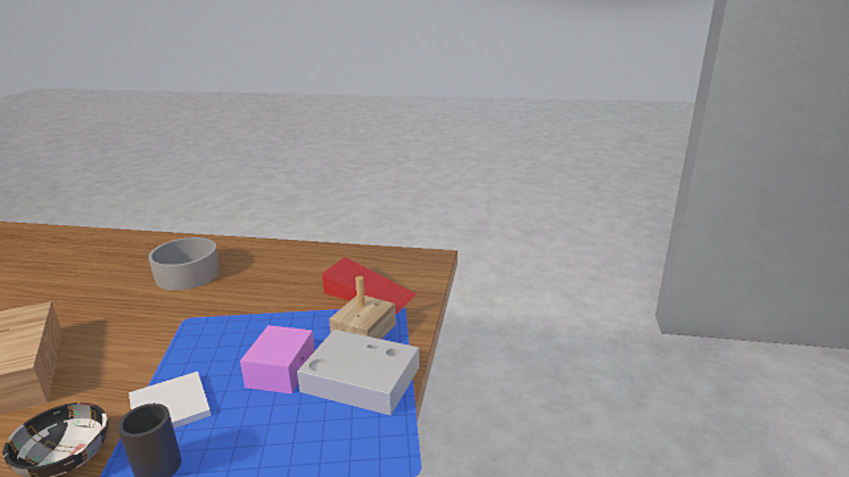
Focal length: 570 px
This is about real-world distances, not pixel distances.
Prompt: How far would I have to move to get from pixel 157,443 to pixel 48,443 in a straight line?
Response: around 15.0 centimeters

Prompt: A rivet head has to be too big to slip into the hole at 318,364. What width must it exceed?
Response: around 2.2 centimeters

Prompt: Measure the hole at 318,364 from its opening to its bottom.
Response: around 0.5 centimeters

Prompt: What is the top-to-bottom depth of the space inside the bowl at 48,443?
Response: around 2.9 centimeters

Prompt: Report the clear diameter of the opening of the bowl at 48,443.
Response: around 8.2 centimeters

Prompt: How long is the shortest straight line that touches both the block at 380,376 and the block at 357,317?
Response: around 0.7 centimeters

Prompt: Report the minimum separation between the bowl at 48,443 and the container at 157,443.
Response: around 3.3 centimeters

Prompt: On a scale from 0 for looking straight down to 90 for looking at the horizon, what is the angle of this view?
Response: around 64 degrees

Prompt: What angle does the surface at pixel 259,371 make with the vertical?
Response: around 0 degrees

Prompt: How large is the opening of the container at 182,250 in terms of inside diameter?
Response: around 9.0 centimeters

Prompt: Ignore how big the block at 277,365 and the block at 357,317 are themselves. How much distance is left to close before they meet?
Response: around 3.6 centimeters

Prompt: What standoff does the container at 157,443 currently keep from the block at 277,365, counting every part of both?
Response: around 10.6 centimeters

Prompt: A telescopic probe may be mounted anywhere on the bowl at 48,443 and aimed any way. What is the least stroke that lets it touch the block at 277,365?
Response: around 13.9 centimeters

